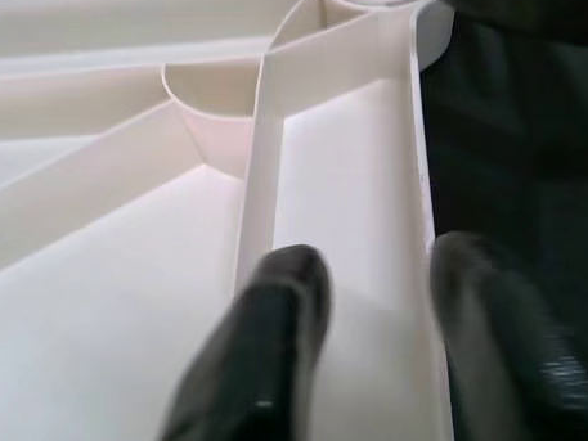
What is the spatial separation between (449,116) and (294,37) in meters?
0.064

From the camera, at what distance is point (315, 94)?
0.607 feet

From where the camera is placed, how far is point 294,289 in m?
0.079

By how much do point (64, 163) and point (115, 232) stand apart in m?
0.028

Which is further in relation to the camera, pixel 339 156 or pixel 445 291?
pixel 339 156

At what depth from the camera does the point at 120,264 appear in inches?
7.10

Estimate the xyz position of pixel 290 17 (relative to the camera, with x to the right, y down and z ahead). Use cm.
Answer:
(-0.1, -7.3, 18.7)

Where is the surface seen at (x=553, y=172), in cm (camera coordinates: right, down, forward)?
(8.8, -1.6, 17.1)

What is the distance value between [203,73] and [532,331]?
152 millimetres

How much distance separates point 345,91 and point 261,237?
0.208ft

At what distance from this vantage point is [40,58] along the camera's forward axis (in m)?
0.228

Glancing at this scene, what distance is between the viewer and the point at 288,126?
7.32 inches

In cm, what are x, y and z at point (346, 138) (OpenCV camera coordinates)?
(1.8, -2.8, 17.5)

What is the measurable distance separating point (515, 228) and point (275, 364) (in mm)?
126

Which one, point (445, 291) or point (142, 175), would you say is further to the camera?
point (142, 175)

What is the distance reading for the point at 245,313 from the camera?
72mm

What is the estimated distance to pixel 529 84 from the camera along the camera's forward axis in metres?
0.190

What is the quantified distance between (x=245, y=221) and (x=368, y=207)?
37 mm

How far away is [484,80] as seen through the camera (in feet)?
0.640

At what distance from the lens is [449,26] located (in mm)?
190
